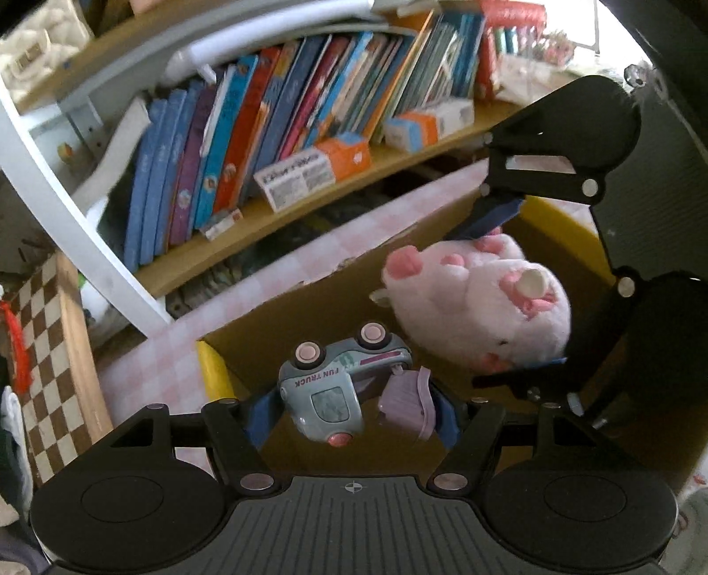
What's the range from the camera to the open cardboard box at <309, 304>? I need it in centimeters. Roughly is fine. 20 cm, roughly.
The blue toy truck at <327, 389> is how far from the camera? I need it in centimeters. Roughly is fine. Approximately 12 cm.
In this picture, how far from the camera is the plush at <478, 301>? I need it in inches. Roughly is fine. It's roughly 6 in from the lens.
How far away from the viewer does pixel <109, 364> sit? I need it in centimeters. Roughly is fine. About 36 cm from the camera.
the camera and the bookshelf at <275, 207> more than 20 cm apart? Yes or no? yes
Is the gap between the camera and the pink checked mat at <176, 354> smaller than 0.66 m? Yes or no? yes
